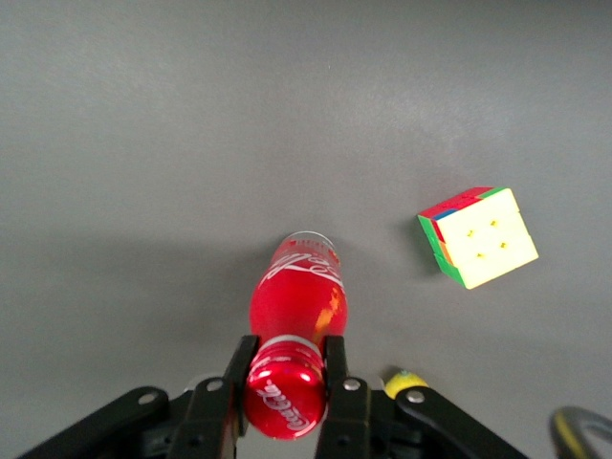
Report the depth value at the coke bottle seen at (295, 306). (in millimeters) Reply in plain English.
The coke bottle seen at (295, 306) appears at a camera distance of 166 mm.

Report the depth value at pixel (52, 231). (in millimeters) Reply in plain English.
Pixel (52, 231) appears at a camera distance of 319 mm.

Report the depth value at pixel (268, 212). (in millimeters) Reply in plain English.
Pixel (268, 212) appears at a camera distance of 315 mm.

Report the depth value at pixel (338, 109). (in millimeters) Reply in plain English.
Pixel (338, 109) appears at a camera distance of 303 mm.

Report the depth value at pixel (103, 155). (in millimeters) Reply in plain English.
Pixel (103, 155) appears at a camera distance of 310 mm.

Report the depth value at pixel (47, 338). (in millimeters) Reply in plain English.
Pixel (47, 338) appears at a camera distance of 333 mm.

